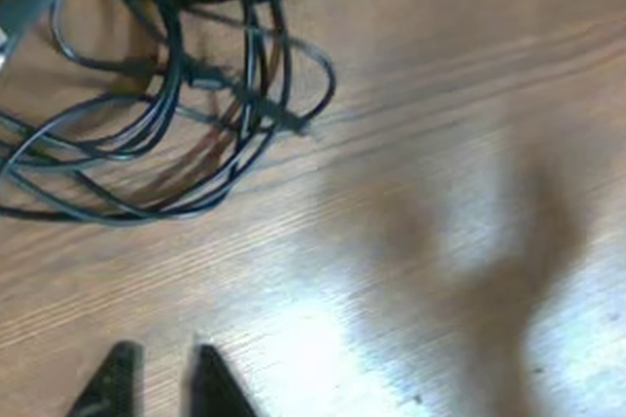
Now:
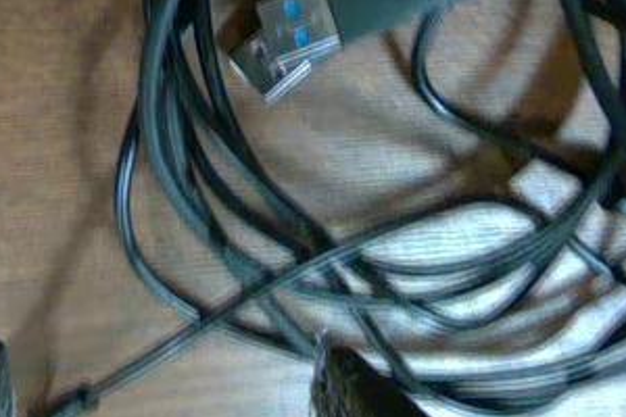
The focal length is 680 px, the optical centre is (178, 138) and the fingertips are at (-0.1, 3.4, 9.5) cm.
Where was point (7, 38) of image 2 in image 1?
out of view
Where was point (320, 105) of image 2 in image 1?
[23, 78]
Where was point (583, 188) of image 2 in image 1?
[165, 78]
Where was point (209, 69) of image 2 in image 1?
out of view
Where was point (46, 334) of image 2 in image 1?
out of view
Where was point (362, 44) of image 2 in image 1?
[32, 42]
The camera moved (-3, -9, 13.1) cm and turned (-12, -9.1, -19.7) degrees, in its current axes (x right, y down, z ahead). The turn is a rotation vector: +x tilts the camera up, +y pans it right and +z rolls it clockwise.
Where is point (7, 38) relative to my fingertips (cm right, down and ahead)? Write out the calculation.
In image 1: out of view, so can't triangulate
Estimated depth: about 13.7 cm
Right of the camera = (x - centre x) * depth / focal length = (7 - 178) * 13.7 / 680 = -3.4 cm
Down from the camera = (y - centre y) * depth / focal length = (38 - 138) * 13.7 / 680 = -2.0 cm
From the fingertips = (right, down, depth) - fingertips = (-3.4, -2.0, 13.7) - (-0.1, 3.4, 9.5) = (-3.3, -5.4, 4.2) cm
If I closed now, would that point be between the fingertips? no
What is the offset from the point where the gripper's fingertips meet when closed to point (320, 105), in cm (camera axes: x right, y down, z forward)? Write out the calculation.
In image 1: (23, 78)
Lens distortion: small
Corrected for the turn = (23, 78) rotated by (12, 9.1, 19.7) degrees = (182, -98)
Parallax in y = -98 - 105 = -203 px
Pixels from centre = -98 - 138 = -236 px
Depth = (focal length * move down - pixels from centre * move ahead) / parallax = (680 * (-9) - (-236) * 13.1) / (-203) = (-6120 - (-3091.6)) / (-203) = -3028.4 / (-203) = 14.9 cm
Right of the camera = (x - centre x) * depth / focal length = (320 - 178) * 14.9 / 680 = 3.1 cm
Down from the camera = (y - centre y) * depth / focal length = (105 - 138) * 14.9 / 680 = -0.7 cm
From the fingertips = (right, down, depth) - fingertips = (3.1, -0.7, 14.9) - (-0.1, 3.4, 9.5) = (3.2, -4.1, 5.4) cm
If I closed now, would that point be between the fingertips? no
